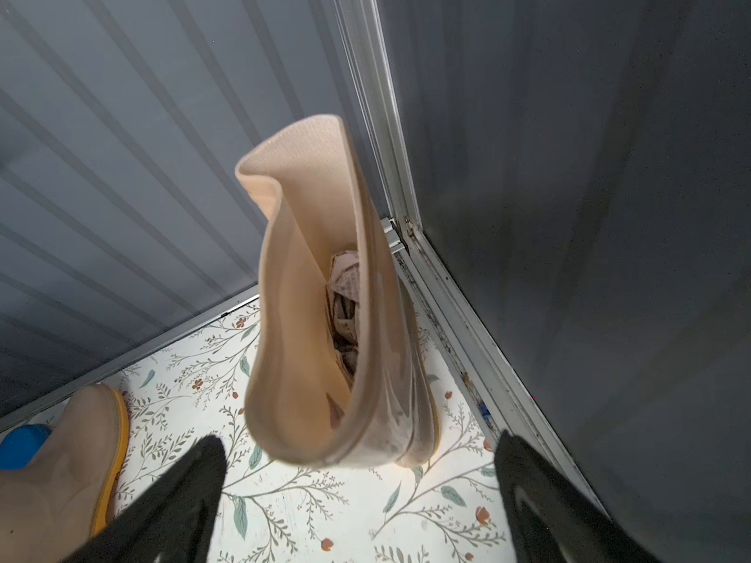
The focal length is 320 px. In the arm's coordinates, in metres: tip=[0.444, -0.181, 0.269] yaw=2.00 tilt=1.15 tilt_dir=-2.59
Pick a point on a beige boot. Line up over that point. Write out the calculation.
Beige boot: at (298, 174)
Spot straight below the gripper: (366, 454)
Gap right in the picture ≈ -0.038 m
Gap up in the picture ≈ 0.129 m
Picture right, in the arm's axes = (cos(yaw), sin(yaw)) = (cos(2.00), sin(2.00)) = (-0.416, 0.909)
Picture up, in the arm's axes = (-sin(yaw), cos(yaw)) = (-0.909, -0.416)
Move = gap right × picture right + gap up × picture up = -0.038 × (-0.416, 0.909) + 0.129 × (-0.909, -0.416) = (-0.101, -0.088) m
Target = tip + move = (0.444, -0.181) + (-0.101, -0.088) = (0.343, -0.269) m
Length of the move = √((-0.101)² + (-0.088)²) = 0.134 m
Lined up before moving (within 0.02 m)? 0.134 ≥ 0.02, so no
